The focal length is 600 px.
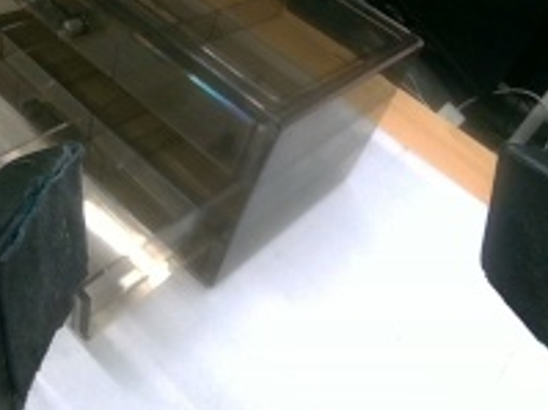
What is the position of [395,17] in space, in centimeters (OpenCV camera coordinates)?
(38.9, -60.6, 192.0)

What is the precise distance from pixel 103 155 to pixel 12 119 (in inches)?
2.93

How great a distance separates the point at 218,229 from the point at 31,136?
0.411 ft

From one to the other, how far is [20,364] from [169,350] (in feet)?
0.615

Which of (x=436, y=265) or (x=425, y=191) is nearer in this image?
(x=436, y=265)

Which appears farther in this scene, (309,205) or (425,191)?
(425,191)

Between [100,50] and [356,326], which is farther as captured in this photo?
[356,326]

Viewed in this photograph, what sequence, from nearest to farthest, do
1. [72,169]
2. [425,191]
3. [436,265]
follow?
[72,169]
[436,265]
[425,191]

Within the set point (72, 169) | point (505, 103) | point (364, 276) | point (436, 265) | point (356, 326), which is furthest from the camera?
point (505, 103)

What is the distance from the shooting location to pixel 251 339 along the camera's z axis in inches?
10.78

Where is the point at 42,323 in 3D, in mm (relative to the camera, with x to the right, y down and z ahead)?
(-32, 16, 82)

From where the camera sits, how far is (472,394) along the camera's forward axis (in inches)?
11.60

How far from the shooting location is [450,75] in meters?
1.854

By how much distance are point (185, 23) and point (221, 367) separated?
15.5cm

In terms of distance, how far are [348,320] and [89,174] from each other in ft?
0.479

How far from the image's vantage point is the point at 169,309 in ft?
0.884

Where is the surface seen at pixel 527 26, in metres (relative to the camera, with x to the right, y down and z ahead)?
(0.704, -0.501, 1.678)

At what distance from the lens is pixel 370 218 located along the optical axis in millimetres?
355

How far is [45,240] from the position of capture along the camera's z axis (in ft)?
0.266

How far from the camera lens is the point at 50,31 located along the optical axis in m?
0.268

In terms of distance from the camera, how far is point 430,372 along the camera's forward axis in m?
0.295

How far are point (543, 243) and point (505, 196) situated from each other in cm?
1.1

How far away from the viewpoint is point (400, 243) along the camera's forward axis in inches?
13.76
